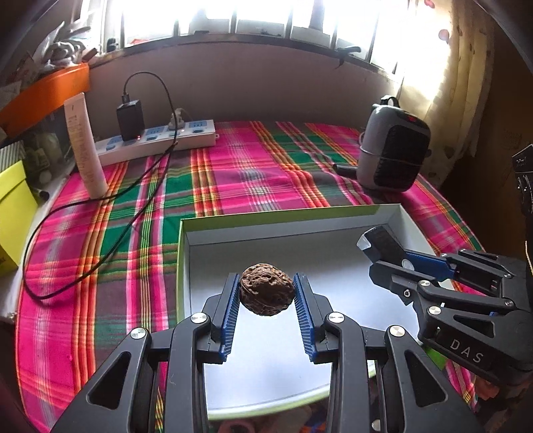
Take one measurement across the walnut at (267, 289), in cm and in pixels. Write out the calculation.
True span: about 2.9 cm
Edges: (266, 316), (268, 263)
Span in the image = sqrt((268 - 266)^2 + (316 - 263)^2) = 53 px
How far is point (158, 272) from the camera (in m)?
0.161
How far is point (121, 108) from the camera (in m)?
0.234
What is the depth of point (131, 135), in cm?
27.7
